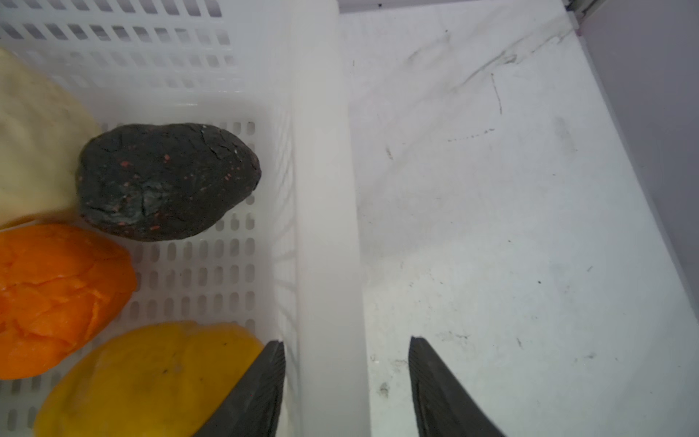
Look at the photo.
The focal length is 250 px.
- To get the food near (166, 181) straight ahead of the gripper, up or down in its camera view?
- up
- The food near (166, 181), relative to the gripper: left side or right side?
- left
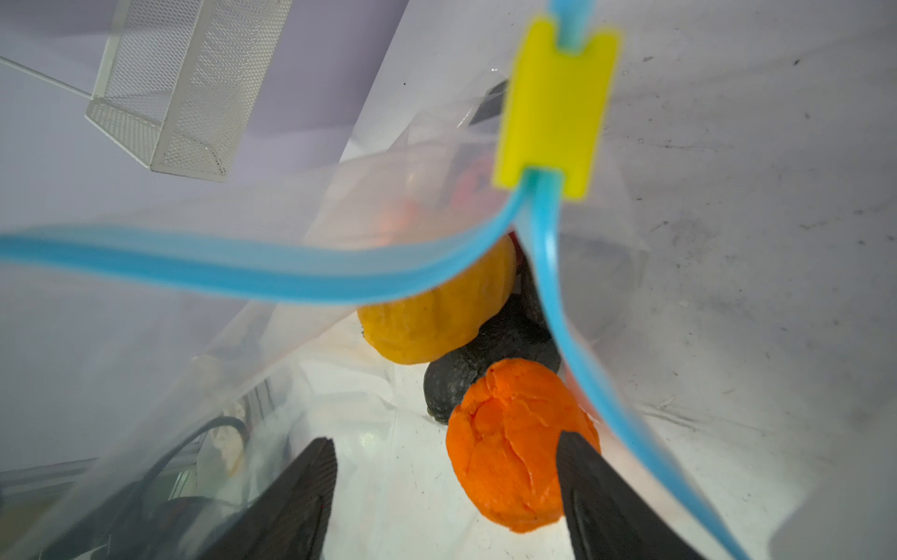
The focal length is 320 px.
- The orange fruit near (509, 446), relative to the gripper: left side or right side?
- right
